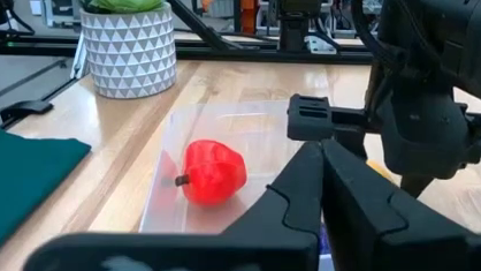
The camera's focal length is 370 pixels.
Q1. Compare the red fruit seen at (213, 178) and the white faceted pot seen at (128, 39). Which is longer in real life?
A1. The white faceted pot.

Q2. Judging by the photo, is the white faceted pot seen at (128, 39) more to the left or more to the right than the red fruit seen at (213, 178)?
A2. Left.

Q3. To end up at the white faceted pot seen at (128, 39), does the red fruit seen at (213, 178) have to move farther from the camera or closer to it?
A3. Farther.

